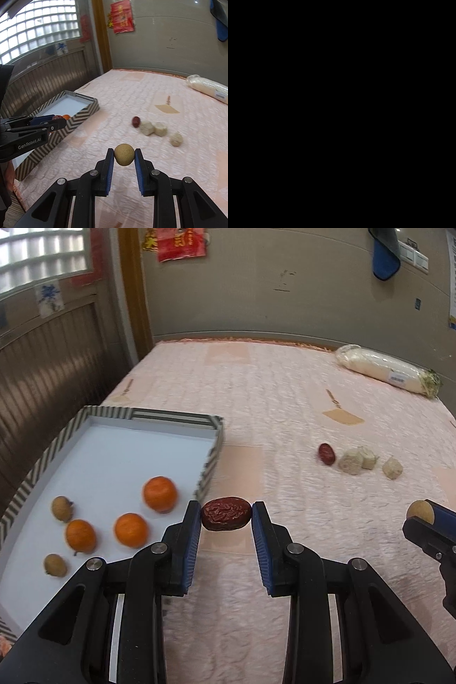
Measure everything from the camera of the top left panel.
If I drew a straight line from the surface at 122,132 to the surface at 132,154, how long would it be? Measure in mm. Answer in a sentence.
The real-world distance between the surface at 122,132 and the surface at 132,154 is approximately 136 millimeters.

Camera distance of the surface at 56,116? Measure in mm. Answer in a sentence.
The estimated depth of the surface at 56,116 from the camera is 190 millimeters.

Find the distance between the surface at 107,91 and the camera. Measure in mm. Answer in a sentence.
The image puts the surface at 107,91 at a depth of 428 millimeters.

What is the distance between the camera and the surface at 160,174? Measure in mm. Answer in a sentence.
The camera is separated from the surface at 160,174 by 67 millimeters.

